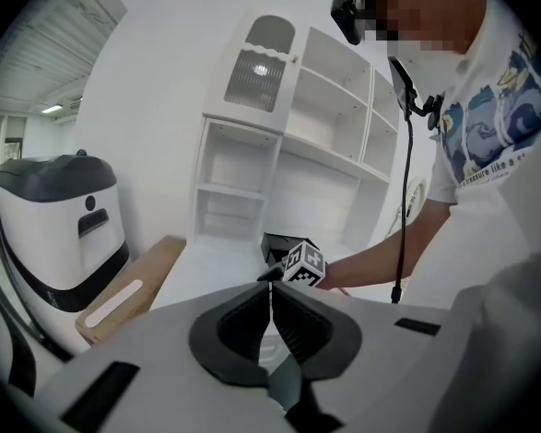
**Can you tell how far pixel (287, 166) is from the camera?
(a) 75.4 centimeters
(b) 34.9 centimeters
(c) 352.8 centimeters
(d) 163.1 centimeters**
a

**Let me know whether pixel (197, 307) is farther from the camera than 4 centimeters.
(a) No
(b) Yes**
b

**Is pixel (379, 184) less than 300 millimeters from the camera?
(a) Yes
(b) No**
b

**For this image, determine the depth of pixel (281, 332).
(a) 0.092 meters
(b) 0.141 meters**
a

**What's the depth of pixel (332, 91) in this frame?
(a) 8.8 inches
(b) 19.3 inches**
b

